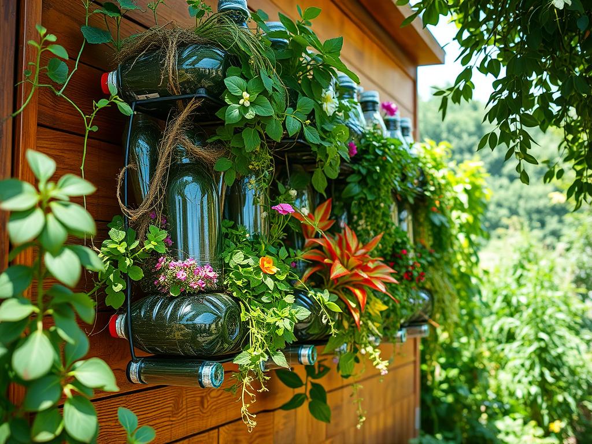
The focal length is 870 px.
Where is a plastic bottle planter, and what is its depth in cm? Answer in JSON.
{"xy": [195, 210], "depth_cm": 171.1}
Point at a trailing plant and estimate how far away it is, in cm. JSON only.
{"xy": [263, 305], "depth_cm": 174.7}
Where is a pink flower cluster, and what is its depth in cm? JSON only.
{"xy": [183, 275], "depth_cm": 167.3}
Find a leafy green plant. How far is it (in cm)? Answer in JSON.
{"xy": [126, 258], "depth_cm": 166.6}
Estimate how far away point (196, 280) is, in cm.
168.4
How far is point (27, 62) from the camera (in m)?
1.588
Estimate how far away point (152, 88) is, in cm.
170.6
